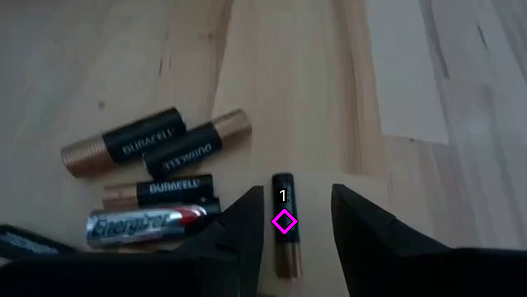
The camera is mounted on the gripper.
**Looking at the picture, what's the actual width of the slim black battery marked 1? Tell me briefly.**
Close to 1.0 centimeters.

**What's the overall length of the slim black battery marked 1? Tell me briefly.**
4.3 centimeters.

